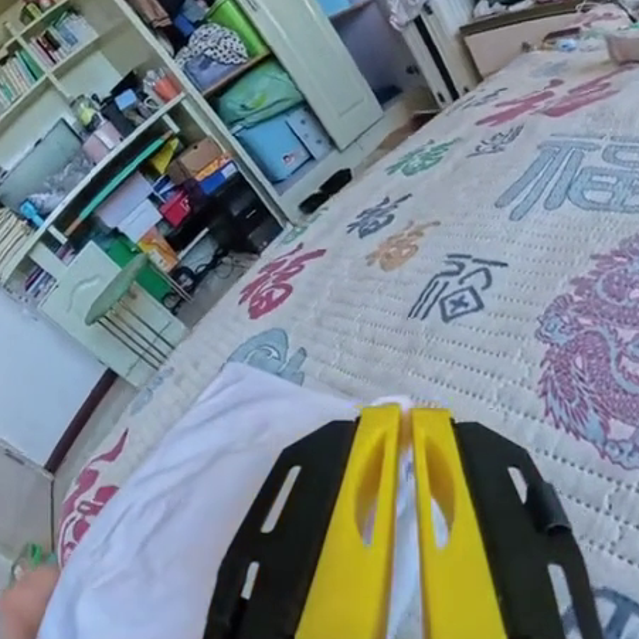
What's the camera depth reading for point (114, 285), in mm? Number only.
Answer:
1505
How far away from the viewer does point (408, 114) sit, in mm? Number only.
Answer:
2342
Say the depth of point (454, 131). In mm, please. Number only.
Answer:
548
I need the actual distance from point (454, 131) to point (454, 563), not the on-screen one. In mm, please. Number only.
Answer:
612
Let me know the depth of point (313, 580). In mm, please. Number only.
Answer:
61
